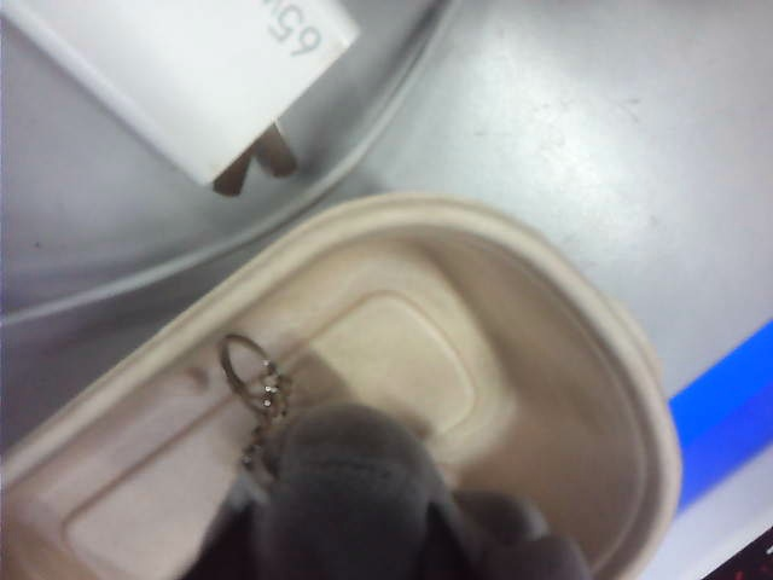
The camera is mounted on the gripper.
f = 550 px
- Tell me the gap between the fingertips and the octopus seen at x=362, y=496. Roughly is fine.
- Approximately 1 centimetre.
